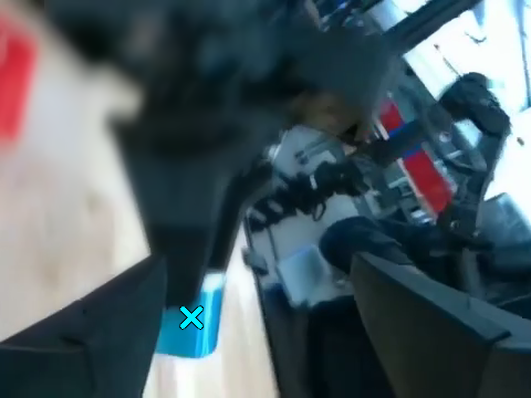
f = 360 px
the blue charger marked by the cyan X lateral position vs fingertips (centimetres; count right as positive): -2.3
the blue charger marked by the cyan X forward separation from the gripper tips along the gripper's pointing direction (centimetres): 2.3
